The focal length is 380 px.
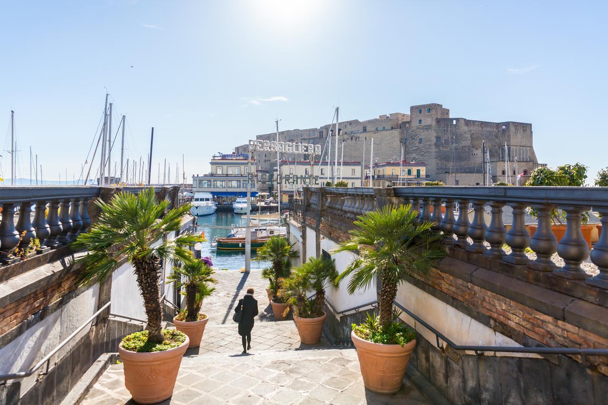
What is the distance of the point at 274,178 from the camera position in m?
78.5

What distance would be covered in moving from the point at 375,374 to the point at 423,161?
245ft

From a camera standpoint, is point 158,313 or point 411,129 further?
point 411,129

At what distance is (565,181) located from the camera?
7691mm

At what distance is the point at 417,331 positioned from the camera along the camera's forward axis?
16.7 feet

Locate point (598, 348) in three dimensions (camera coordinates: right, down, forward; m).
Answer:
(1.88, 0.94, 2.44)

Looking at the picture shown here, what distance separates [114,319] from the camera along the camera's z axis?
19.7ft

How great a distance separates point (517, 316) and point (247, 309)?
18.7 ft

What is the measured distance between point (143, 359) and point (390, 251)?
9.95 ft

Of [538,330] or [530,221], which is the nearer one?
[538,330]

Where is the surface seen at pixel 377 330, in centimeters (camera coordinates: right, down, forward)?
(91, 159, 475)

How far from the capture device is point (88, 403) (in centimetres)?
426

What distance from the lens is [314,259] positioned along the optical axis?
357 inches

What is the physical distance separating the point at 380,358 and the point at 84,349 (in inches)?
144

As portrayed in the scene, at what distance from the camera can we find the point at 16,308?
3277mm

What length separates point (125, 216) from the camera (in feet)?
14.5

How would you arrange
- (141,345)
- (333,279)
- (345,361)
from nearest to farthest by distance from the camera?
(141,345)
(345,361)
(333,279)

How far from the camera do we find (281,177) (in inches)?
2739

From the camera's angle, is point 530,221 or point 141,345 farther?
point 530,221

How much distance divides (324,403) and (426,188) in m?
2.82

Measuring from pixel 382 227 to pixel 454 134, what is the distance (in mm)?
75351

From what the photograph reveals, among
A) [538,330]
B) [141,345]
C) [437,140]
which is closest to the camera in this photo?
[538,330]

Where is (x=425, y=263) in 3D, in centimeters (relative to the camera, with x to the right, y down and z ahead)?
(143, 72, 450)
